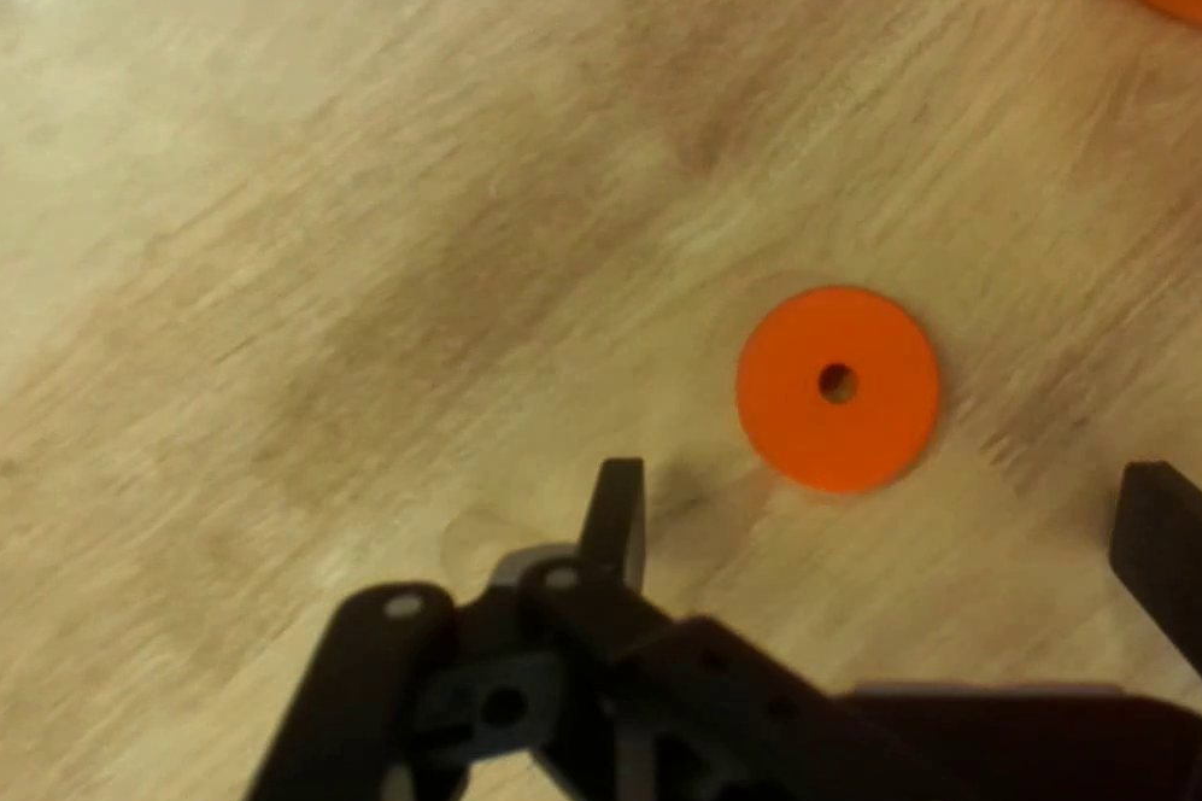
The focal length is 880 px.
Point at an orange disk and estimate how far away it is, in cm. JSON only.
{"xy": [836, 367], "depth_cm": 16.2}
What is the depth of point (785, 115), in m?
0.169
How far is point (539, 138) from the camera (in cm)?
17.1
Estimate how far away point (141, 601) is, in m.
0.173
